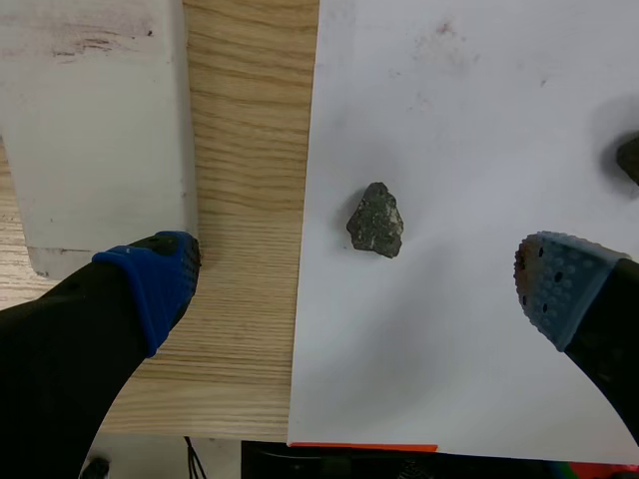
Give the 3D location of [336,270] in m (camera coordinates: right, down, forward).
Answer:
(0.006, 0.010, 0.164)

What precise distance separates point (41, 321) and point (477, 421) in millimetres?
197

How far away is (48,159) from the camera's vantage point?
134 mm

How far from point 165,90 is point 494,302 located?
15.3cm

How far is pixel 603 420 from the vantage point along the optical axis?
0.196m

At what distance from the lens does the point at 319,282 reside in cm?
16.6

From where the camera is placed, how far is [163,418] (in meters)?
0.195

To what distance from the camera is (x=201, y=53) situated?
13.4 cm

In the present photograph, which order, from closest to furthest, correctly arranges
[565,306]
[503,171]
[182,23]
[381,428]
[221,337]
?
1. [565,306]
2. [182,23]
3. [503,171]
4. [221,337]
5. [381,428]

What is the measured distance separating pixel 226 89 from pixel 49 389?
109mm

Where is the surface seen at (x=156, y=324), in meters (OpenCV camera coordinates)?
(-0.040, 0.019, 0.095)

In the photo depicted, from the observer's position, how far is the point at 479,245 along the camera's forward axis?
16.0 centimetres

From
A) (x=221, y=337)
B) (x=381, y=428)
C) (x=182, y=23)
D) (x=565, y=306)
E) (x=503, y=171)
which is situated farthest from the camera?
(x=381, y=428)

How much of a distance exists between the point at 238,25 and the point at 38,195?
0.302ft

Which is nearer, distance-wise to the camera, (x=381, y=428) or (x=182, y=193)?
(x=182, y=193)

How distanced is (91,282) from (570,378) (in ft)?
0.673

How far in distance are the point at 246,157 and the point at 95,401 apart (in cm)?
9.7

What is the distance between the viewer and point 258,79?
0.137 metres

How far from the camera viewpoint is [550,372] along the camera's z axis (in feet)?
0.606

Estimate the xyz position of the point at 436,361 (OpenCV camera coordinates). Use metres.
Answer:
(0.053, 0.054, 0.182)

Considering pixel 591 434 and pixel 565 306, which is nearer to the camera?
pixel 565 306

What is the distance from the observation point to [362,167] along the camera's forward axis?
148 mm
